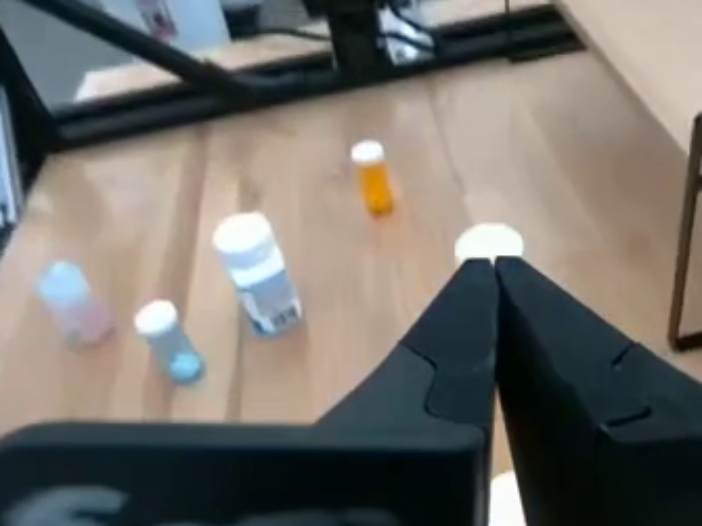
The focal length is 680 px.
Q: Does the end effector have to travel left to line up with the orange bottle? Return a boolean.
A: True
Q: Gripper needs to go left or right to reach the cap at (242, 237)?
A: Left.
Q: Distance from the jaw tips to the cap at (242, 237) along the approach axis in centimeters?
A: 31.4 cm.
